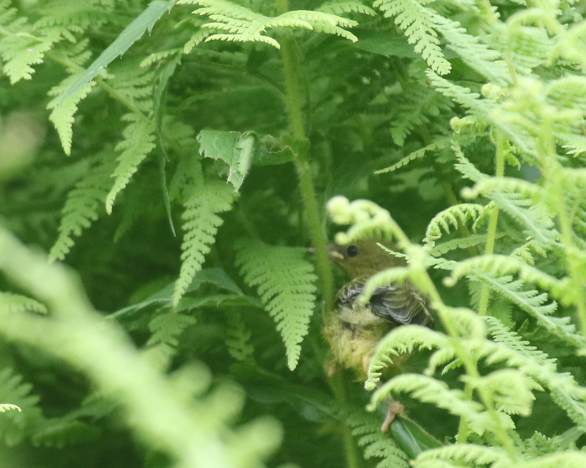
approx. length of the fern leaflet at pixel (282, 289) (cm):
6.0
the small bird at pixel (372, 315) grip opening (cm):
5.4
the fern leaflet at pixel (282, 289) depth (from camera) (cm):
48.5
d(the fern leaflet at pixel (282, 289), the small bird at pixel (372, 315)) (cm):
10.0
